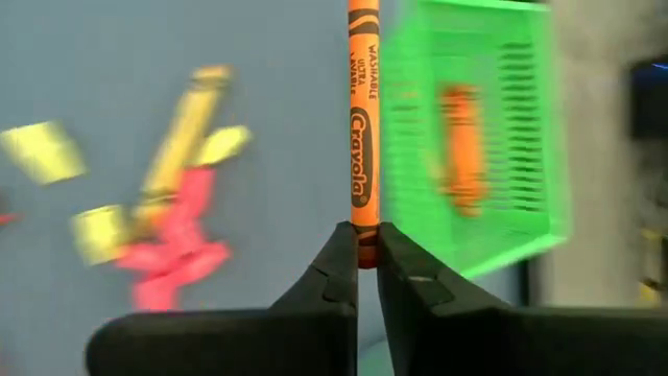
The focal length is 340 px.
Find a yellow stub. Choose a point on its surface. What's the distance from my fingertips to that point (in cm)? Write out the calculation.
Where the fingertips would meet: at (366, 245), depth ≈ 10.9 cm
Yellow stub: at (40, 147), depth ≈ 14.3 cm
Forward = object depth - fingertip depth = 14.3 - 10.9 = 3.4 cm
Right of the fingertips ≈ -13.5 cm
Down from the fingertips ≈ -3.5 cm
Total distance = sqrt(forward^2 + right^2 + down^2) = sqrt(3.4^2 + (-13.5)^2 + (-3.5)^2) = 14.4 cm
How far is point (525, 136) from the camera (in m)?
0.23
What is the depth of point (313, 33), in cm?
20.2
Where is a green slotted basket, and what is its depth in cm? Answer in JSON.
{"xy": [474, 42], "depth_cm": 23.1}
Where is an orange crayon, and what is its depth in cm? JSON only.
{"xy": [367, 222], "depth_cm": 9.8}
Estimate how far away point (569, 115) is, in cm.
169.6
